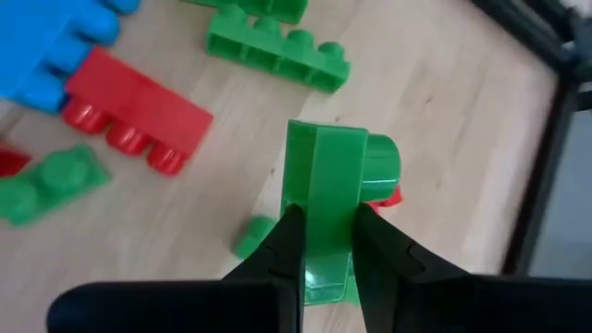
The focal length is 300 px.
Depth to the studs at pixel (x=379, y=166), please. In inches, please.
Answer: 4.1 in
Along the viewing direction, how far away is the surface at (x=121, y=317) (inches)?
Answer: 1.5 in
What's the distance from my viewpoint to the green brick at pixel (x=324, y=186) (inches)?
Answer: 3.7 in
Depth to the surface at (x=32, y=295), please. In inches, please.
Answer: 8.4 in
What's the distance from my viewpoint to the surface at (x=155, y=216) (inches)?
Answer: 9.5 in
